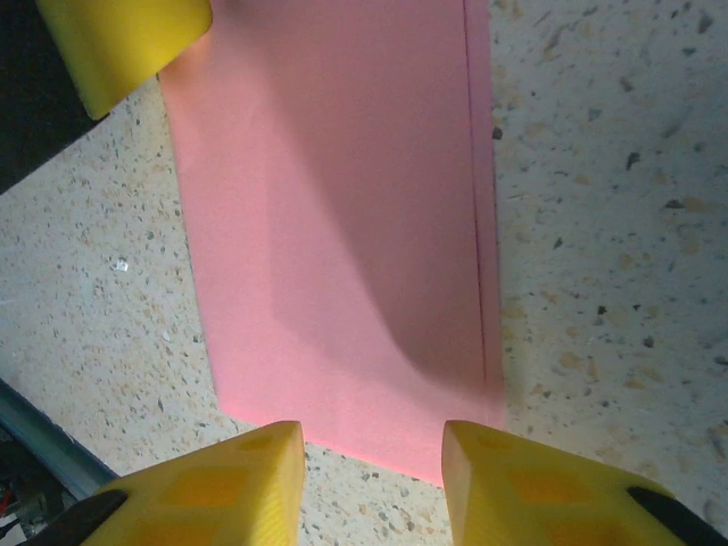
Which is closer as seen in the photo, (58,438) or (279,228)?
(279,228)

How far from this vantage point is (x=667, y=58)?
0.063 m

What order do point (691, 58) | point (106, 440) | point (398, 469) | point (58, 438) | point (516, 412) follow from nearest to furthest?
point (691, 58) < point (516, 412) < point (398, 469) < point (106, 440) < point (58, 438)

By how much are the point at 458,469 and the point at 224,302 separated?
3.55 inches

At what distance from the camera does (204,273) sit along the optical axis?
142mm

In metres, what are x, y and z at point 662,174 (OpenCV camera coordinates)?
(0.045, -0.016, 0.066)

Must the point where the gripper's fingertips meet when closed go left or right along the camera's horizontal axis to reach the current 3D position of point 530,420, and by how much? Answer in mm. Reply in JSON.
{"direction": "right", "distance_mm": 31}

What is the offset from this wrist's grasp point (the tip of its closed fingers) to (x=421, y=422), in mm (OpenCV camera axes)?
(12, 0, 12)

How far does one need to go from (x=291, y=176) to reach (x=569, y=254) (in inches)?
2.62

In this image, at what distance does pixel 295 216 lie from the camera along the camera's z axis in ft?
0.370

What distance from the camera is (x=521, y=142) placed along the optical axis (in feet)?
0.253

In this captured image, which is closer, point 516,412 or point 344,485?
point 516,412

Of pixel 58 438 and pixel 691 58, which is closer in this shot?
pixel 691 58

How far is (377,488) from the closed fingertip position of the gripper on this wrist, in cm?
3.4

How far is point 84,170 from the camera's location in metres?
0.174

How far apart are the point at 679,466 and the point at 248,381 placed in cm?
11.3

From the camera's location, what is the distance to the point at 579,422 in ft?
0.271

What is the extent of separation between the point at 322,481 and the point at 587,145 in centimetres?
11.3

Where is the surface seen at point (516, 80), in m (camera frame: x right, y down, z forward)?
(0.026, -0.034, 0.075)

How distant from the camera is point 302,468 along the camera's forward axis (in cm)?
9.5

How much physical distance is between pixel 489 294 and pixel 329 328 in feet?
0.147

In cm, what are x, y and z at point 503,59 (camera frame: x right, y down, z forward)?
(2.4, -3.7, 7.6)

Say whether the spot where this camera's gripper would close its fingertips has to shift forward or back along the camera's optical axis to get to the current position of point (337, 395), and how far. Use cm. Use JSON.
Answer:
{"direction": "forward", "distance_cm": 2.6}

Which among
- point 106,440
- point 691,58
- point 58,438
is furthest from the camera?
point 58,438

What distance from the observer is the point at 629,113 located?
0.220ft

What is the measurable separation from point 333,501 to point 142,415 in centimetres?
11.1

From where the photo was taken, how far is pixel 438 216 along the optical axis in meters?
0.090
